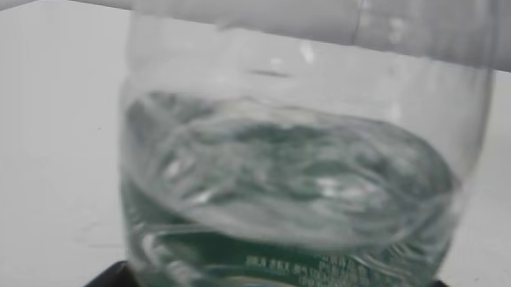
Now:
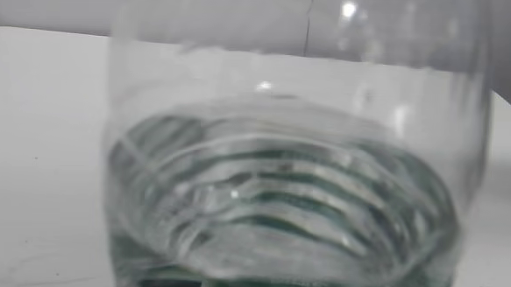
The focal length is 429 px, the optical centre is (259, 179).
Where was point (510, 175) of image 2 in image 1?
out of view
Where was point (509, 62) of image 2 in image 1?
out of view
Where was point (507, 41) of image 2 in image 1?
out of view
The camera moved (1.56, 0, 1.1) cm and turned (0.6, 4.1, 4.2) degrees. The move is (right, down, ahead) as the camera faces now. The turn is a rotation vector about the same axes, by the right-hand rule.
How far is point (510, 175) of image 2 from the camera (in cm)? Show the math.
Same point in image 1: out of view, so can't triangulate
Depth ~ 31.4 cm
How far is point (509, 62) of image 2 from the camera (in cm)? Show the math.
Same point in image 1: out of view, so can't triangulate
Depth ~ 50.1 cm
